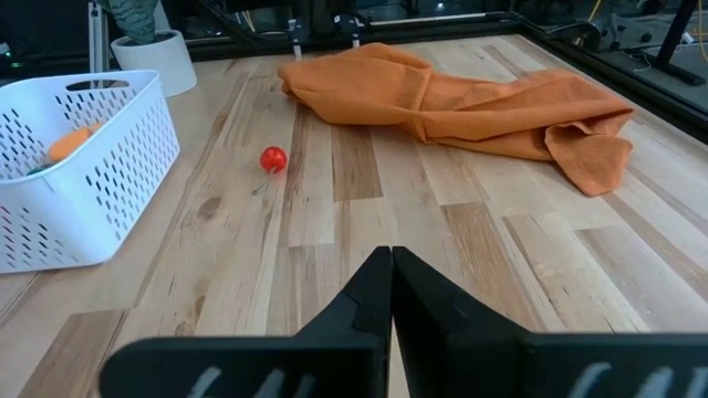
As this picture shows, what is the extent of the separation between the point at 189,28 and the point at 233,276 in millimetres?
643

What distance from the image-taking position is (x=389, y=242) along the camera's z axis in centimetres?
27.2

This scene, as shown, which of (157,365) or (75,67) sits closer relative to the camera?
(157,365)

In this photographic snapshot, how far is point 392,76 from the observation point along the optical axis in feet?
1.511

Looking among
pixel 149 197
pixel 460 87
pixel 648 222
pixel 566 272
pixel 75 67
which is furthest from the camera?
pixel 75 67

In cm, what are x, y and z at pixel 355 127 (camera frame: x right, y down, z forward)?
(-0.4, -8.2, 41.0)

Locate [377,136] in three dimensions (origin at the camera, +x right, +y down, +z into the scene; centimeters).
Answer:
(2.0, -6.9, 39.1)

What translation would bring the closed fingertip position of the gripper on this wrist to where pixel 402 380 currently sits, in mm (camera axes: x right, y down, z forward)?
(12, 79, 83)

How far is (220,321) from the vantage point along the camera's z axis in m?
0.228

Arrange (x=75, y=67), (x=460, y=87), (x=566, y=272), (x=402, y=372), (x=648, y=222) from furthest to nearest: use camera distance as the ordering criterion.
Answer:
(x=75, y=67), (x=460, y=87), (x=648, y=222), (x=566, y=272), (x=402, y=372)

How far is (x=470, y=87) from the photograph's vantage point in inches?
16.27

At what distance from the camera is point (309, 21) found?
0.663 metres

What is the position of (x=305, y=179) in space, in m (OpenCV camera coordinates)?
(-0.050, -0.019, 0.336)

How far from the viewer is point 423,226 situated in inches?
11.16

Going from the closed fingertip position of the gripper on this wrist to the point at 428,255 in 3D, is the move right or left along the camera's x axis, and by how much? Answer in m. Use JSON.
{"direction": "right", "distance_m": 0.040}

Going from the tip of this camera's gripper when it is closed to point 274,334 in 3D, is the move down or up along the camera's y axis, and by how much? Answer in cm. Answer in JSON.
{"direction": "down", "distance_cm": 6.4}

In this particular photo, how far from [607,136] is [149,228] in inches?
16.74

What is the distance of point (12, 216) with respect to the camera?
22.7cm

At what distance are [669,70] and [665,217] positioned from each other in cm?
420.3

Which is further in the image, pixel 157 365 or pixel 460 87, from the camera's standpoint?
pixel 460 87

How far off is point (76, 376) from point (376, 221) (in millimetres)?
214

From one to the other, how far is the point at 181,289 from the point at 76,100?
244 mm

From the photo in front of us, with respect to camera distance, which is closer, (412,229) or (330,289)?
(330,289)

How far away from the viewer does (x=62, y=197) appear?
230 mm

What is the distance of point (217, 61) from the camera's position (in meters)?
0.656

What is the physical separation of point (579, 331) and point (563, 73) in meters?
0.304

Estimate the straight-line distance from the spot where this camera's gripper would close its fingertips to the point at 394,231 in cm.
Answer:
17.2
